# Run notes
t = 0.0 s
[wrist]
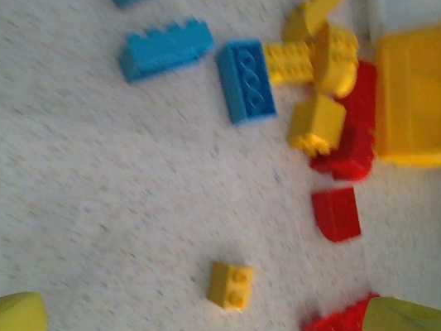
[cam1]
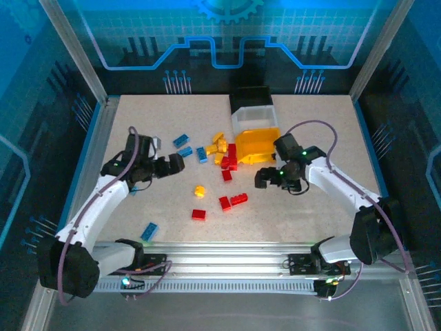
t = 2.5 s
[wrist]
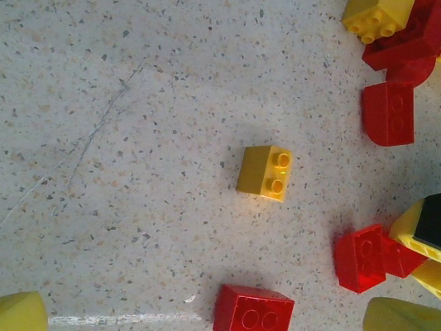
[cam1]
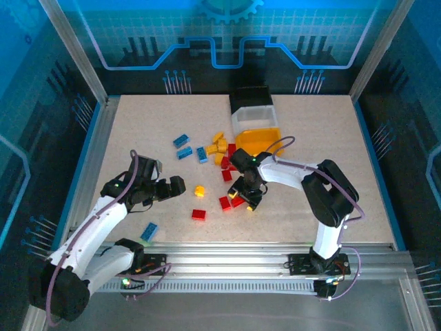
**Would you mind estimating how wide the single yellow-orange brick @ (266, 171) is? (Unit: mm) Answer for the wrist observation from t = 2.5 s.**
The single yellow-orange brick @ (266, 171) measures 32 mm across.

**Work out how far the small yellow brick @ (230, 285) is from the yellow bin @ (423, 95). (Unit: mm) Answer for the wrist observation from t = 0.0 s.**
The straight-line distance between the small yellow brick @ (230, 285) and the yellow bin @ (423, 95) is 328 mm.

